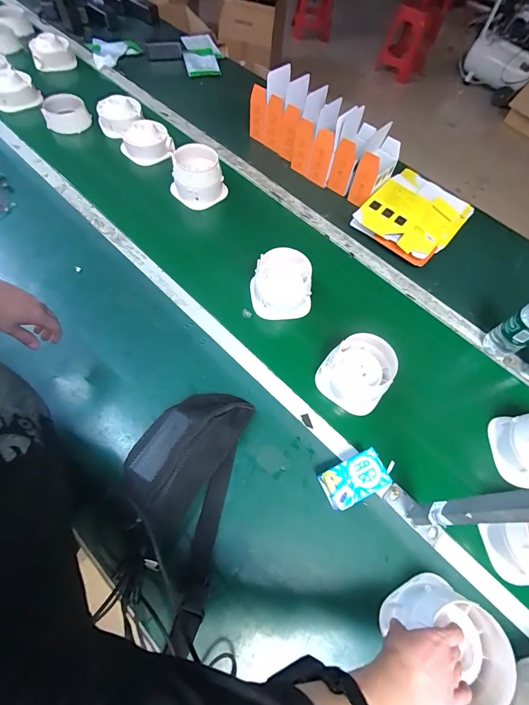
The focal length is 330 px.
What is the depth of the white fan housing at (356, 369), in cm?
66.3
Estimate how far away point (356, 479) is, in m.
0.558
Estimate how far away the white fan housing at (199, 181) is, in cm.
88.9
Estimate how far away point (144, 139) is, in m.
0.908
